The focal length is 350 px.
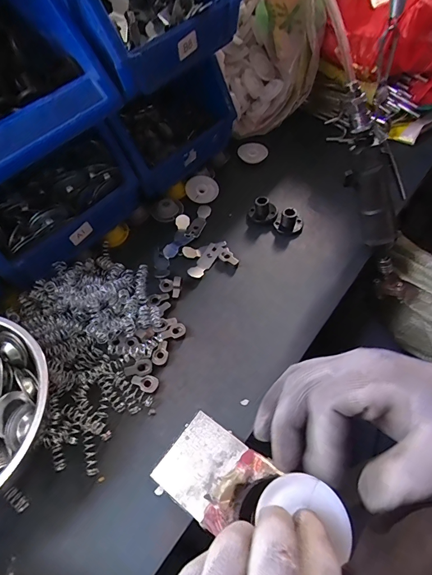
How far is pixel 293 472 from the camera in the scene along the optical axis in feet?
0.669

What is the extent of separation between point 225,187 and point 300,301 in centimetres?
22.7

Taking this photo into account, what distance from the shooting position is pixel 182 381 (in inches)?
14.77

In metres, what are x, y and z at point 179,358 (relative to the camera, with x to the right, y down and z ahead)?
(-0.041, 0.080, 0.390)

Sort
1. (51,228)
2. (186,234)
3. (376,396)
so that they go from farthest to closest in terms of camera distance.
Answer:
(186,234)
(51,228)
(376,396)

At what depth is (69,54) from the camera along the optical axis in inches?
13.95

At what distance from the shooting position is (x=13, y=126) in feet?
1.046

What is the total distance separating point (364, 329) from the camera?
581 mm

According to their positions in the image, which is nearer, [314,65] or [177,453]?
[177,453]

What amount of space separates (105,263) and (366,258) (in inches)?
13.56

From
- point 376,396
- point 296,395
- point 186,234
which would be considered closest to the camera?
point 376,396

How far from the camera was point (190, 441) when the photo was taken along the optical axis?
34.0 cm

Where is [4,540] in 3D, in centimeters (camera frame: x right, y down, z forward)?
(-18.3, 21.9, 30.0)

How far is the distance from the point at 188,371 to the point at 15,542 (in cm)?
20.9

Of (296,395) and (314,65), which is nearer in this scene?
(296,395)

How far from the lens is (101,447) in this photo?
0.338 metres

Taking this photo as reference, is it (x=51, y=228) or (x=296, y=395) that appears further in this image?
(x=51, y=228)

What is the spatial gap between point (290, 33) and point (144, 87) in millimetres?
325

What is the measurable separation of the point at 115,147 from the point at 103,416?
0.313 meters

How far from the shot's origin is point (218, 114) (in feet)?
1.685

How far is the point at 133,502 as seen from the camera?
31.7cm

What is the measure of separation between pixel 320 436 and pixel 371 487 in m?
0.037

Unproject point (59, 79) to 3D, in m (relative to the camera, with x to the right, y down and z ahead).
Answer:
(-0.159, -0.212, 0.354)
